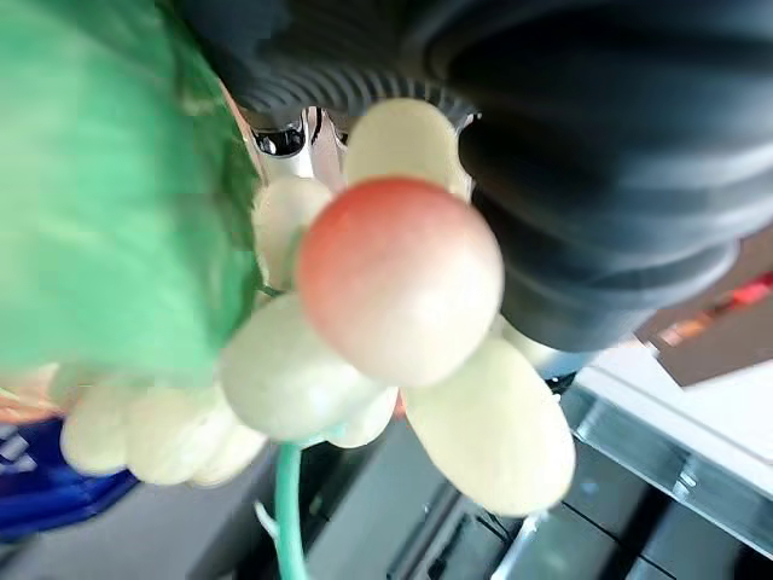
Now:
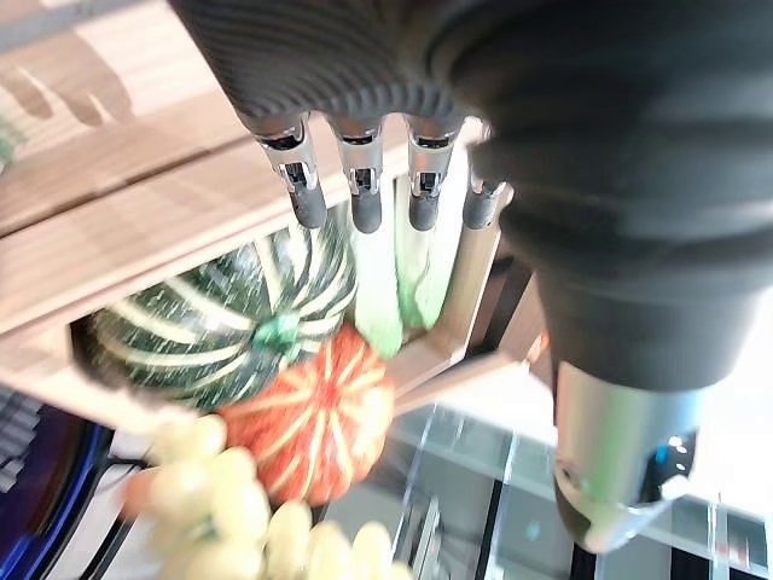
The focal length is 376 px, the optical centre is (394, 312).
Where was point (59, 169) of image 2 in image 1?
hidden
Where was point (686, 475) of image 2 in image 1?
moved
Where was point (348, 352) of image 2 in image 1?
hidden
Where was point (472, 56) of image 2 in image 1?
on the gripper
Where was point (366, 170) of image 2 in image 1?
moved
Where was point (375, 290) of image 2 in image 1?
hidden
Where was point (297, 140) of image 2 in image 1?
on the gripper
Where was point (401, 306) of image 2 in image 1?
hidden
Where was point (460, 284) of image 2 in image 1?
hidden
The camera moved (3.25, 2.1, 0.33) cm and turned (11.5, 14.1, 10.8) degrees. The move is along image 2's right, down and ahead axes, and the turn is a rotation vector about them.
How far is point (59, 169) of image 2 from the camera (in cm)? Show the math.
In image 1: hidden, so can't triangulate
Depth ≈ 23.0 cm
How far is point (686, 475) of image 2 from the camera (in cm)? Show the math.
In image 1: it moved, so can't triangulate
Depth ≈ 6.3 cm
